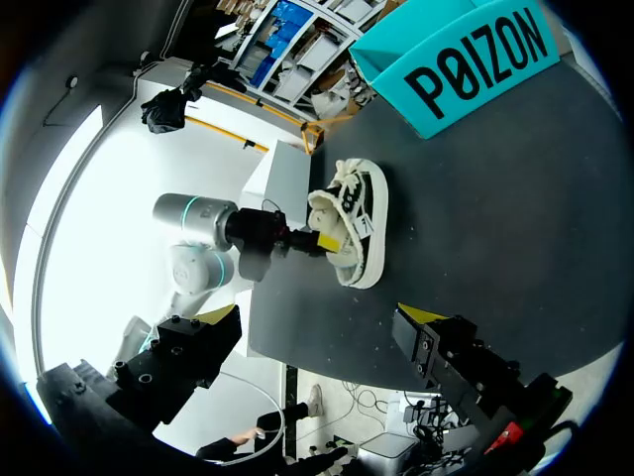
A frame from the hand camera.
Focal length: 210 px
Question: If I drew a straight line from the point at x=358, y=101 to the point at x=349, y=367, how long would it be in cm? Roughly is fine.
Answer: Just about 200 centimetres.

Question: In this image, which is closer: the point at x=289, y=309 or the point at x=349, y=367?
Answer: The point at x=349, y=367 is the nearer one.

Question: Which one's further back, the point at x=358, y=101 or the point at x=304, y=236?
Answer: Probably the point at x=358, y=101.

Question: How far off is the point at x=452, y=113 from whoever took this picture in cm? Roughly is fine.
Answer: 25 centimetres, roughly.

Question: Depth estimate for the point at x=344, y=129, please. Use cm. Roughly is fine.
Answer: I'd say 59 centimetres.

